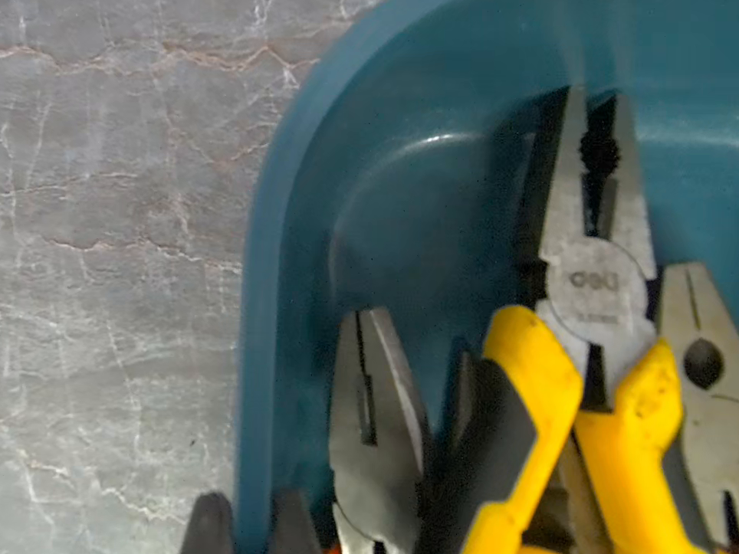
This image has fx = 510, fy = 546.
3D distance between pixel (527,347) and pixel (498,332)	0.6 cm
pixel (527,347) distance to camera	11.5 cm
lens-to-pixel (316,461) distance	12.8 cm
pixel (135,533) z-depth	14.5 cm
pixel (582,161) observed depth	13.6 cm
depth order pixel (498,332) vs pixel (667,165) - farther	Pixel (667,165)
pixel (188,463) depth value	14.5 cm
